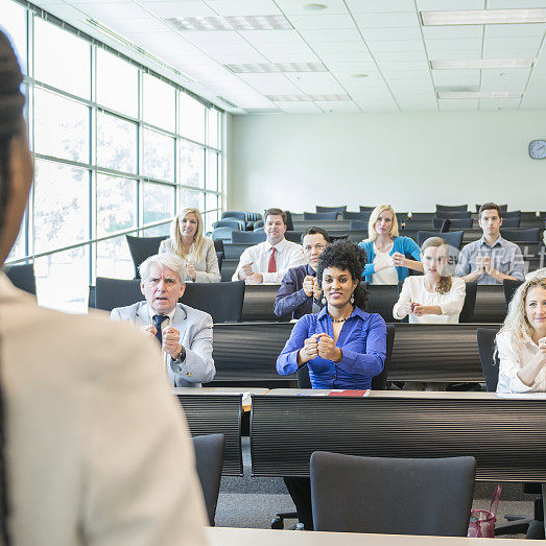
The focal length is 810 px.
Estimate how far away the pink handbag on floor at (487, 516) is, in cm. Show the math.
Opposite edges: (498, 485), (489, 538)
Real span ~ 19.0 cm
Apparent span = sqrt((498 - 489)**2 + (538 - 485)**2) = 54 px
Depth = focal length * real span / apparent span = 810 * 19.0 / 54 = 285.0 cm
